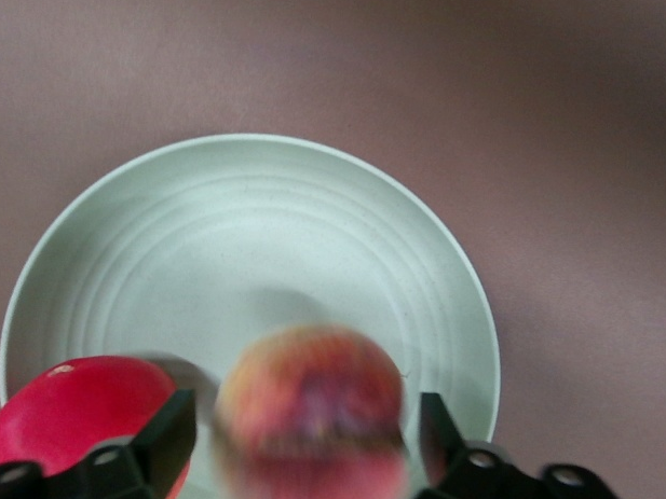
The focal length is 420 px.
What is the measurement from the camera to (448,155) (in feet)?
0.67

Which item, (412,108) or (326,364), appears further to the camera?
(412,108)

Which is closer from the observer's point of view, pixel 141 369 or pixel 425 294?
pixel 141 369

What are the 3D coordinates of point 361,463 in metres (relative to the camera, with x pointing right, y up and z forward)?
(0.009, -0.066, 0.126)

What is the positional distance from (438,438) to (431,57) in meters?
0.17

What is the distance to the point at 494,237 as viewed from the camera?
0.683 feet

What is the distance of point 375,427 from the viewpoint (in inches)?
5.24

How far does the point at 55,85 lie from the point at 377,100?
15.5 centimetres

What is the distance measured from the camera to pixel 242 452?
0.13m

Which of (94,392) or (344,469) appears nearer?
(344,469)

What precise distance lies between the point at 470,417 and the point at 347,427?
3.58 inches

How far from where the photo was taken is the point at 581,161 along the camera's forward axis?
20.5 centimetres

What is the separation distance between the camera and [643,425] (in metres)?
0.21

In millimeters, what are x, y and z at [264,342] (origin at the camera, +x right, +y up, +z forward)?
(-25, -34, 154)

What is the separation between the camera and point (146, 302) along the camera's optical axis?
0.676ft

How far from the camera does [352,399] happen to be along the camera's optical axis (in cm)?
13.4

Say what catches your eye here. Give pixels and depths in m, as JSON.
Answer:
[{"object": "plate", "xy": [259, 240], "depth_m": 0.204}, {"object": "pomegranate", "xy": [76, 412], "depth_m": 0.148}, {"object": "peach", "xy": [310, 419], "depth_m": 0.130}]

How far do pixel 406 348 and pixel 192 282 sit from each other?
0.364ft
